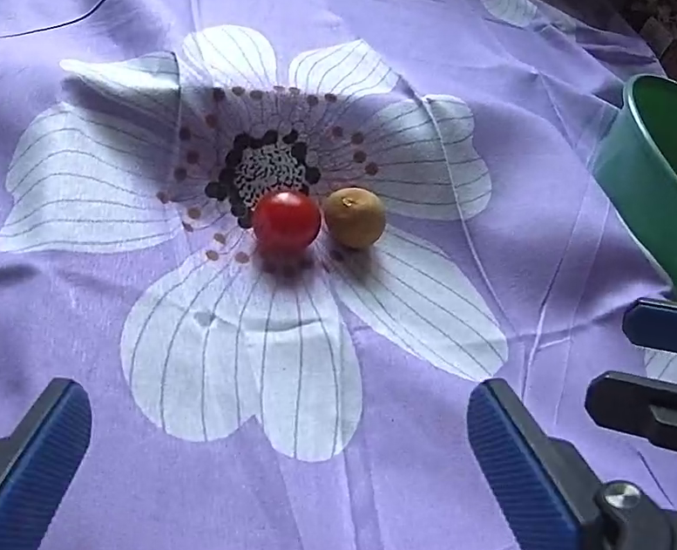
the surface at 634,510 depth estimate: 70 millimeters
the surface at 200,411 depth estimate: 162 millimeters
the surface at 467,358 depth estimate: 219 millimeters
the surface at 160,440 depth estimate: 147 millimeters
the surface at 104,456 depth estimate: 135 millimeters
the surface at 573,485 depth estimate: 79 millimeters
